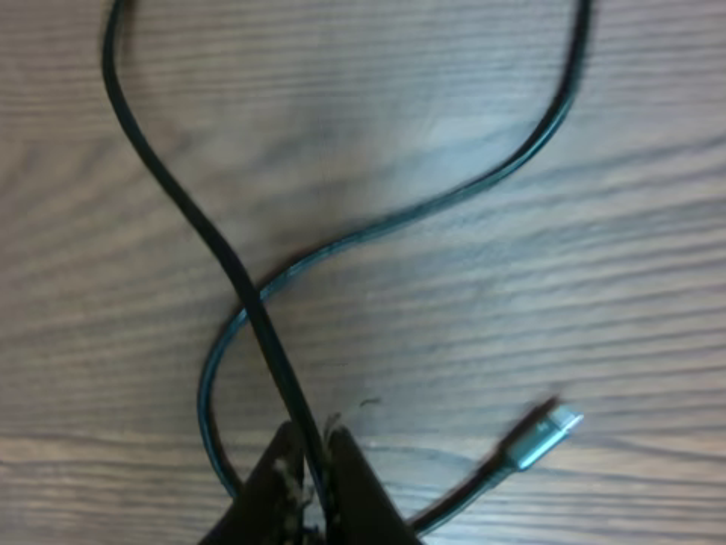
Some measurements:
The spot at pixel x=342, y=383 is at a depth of 19.4 cm.
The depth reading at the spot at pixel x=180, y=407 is 19.5 cm.
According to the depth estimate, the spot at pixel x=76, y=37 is 17.9 cm from the camera.
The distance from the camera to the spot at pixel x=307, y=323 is 19.1 cm.
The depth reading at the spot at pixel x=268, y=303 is 19.0 cm.
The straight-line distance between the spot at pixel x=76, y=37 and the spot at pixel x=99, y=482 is 18.2 cm.
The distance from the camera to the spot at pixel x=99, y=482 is 20.0 cm.
